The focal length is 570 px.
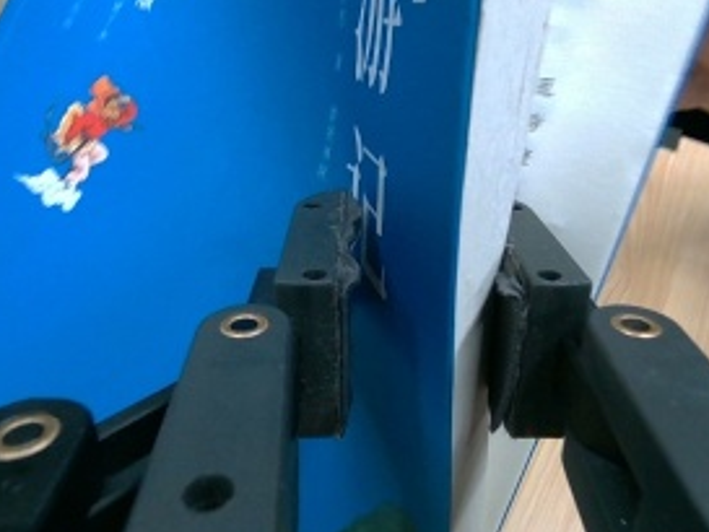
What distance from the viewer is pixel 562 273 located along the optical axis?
3.20 inches

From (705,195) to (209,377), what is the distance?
42.8 centimetres

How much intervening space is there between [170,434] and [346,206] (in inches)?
2.47

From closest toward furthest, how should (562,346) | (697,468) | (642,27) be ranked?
(697,468) < (562,346) < (642,27)

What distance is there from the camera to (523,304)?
80mm

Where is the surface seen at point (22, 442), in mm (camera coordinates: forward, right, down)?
(59, -34, 18)

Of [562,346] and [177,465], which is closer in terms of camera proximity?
[177,465]

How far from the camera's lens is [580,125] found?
14.0 cm

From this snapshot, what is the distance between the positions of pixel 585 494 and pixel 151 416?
2.25 inches

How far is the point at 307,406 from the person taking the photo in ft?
0.284

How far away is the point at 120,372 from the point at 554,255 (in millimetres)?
129

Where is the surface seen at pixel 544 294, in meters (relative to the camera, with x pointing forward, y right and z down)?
(0.078, 0.027, 0.004)

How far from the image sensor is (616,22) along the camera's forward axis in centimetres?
14.0

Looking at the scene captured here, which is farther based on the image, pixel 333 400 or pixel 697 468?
pixel 333 400

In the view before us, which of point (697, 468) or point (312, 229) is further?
point (312, 229)

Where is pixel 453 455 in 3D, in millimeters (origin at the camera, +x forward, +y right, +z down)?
(93, 16, 31)

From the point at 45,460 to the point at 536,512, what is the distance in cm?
18.6

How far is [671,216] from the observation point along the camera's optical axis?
0.366 m

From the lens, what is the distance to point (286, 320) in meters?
0.076

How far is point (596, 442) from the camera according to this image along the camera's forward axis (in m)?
0.073

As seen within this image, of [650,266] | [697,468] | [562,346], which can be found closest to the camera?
[697,468]

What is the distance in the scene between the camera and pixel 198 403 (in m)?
0.062
